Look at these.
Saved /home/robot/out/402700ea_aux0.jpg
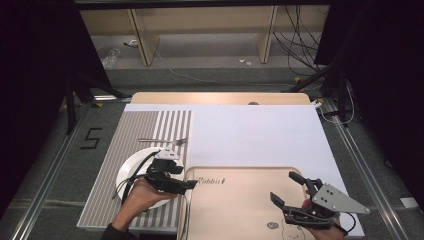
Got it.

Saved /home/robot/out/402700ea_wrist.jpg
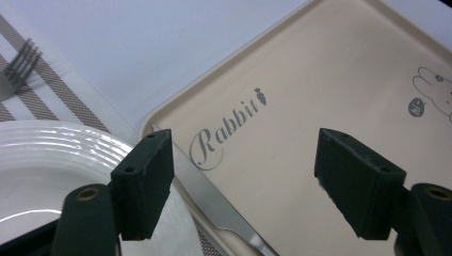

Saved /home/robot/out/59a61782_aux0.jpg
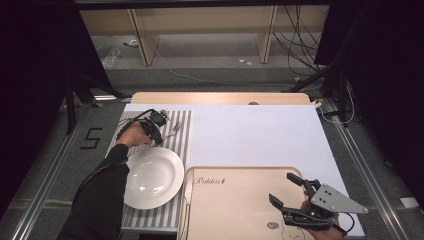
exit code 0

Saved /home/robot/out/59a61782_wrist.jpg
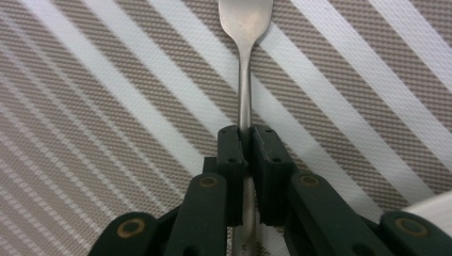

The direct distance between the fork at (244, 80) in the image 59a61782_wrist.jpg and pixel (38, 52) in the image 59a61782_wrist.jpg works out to 106 mm.
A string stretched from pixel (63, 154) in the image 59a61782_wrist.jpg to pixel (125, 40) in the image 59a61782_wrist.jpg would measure 70 mm.
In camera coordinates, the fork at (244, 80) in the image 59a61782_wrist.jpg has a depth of 105 mm.
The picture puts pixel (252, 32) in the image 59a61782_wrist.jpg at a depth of 93 mm.
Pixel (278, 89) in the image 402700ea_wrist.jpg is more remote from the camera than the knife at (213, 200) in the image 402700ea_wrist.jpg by 59 mm.
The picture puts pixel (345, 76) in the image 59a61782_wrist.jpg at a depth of 106 mm.
